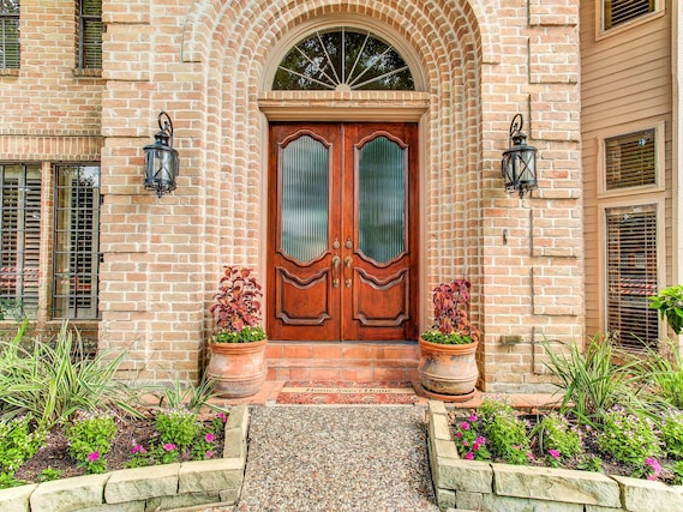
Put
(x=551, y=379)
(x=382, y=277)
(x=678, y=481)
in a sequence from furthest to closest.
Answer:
(x=382, y=277)
(x=551, y=379)
(x=678, y=481)

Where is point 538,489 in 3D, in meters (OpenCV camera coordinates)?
(1.07, 1.27, 2.01)

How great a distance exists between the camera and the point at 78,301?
436 centimetres

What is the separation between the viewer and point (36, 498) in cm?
193

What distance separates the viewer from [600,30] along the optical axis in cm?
428

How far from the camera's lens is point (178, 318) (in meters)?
3.30

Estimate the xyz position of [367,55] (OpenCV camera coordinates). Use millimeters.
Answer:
(276, -2083, 3865)

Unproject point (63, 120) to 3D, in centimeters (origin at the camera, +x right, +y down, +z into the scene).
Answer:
(-314, -153, 425)

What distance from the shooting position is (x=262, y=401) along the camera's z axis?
298 cm

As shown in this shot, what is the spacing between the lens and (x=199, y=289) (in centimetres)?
332

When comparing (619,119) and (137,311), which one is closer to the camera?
(137,311)

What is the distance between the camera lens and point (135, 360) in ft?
10.7

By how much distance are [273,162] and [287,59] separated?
1070 mm

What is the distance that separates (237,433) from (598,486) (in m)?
2.08

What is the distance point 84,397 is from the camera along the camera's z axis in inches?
95.4

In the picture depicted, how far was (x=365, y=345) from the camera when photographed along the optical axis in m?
3.69

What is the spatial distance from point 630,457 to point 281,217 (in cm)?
332

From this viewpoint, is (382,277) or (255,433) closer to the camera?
(255,433)

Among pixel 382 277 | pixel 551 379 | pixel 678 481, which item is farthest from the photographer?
pixel 382 277

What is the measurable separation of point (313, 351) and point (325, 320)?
1.14ft

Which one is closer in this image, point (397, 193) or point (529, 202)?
point (529, 202)

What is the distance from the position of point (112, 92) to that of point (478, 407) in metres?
4.02

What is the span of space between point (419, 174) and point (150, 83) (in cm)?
266
